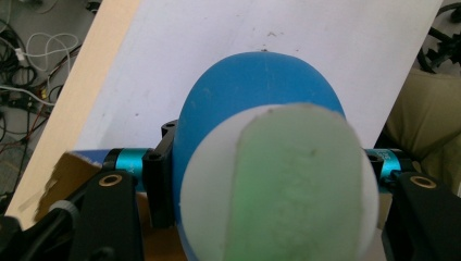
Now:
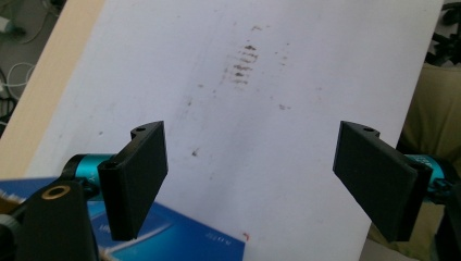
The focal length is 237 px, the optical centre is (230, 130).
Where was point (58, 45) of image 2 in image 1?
[98, 35]
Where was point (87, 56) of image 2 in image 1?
[125, 47]
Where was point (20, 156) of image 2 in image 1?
[69, 128]
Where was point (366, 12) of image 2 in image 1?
[366, 27]
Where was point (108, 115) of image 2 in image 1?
[143, 100]
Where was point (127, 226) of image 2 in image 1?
on the gripper
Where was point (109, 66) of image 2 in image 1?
[144, 58]
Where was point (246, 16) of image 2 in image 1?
[263, 23]
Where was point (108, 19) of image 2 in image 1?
[143, 15]
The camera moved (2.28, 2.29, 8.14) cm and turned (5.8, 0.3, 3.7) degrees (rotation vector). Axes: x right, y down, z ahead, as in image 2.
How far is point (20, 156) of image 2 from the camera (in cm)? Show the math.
Match in image 1: (69, 128)
Lens distortion: small
With the camera's turn undone = (69, 128) rotated by (-5.8, -0.3, -3.7) degrees = (67, 163)
Parallax in x = 67 - 20 = 47 px
Pixels from centre = 67 - 230 = -163 px
Depth = (focal length * move right - pixels from centre * move ahead) / parallax = (237 * 2.28 - (-163) * 8.14) / 47 = (540.36 - (-1326.82)) / 47 = 1867.18 / 47 = 39.7 cm
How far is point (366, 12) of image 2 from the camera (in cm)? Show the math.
Match in image 1: (366, 27)
Lens distortion: small
With the camera's turn undone = (366, 27) rotated by (-5.8, -0.3, -3.7) degrees = (353, 47)
Parallax in y = 47 - 12 = 35 px
Pixels from centre = 47 - 130 = -83 px
Depth = (focal length * move down - pixels from centre * move ahead) / parallax = (237 * 2.29 - (-83) * 8.14) / 35 = (542.73 - (-675.62)) / 35 = 1218.35 / 35 = 34.8 cm
